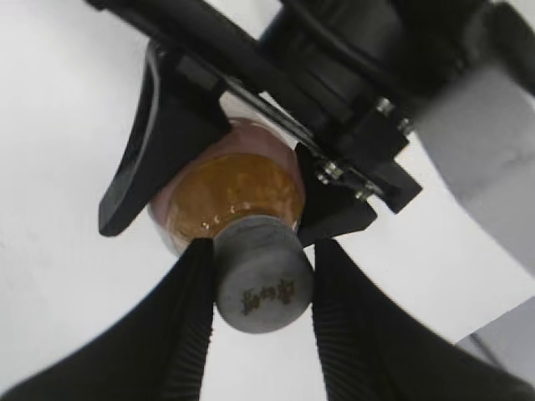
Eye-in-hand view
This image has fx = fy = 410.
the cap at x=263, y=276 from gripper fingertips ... 1.7 cm
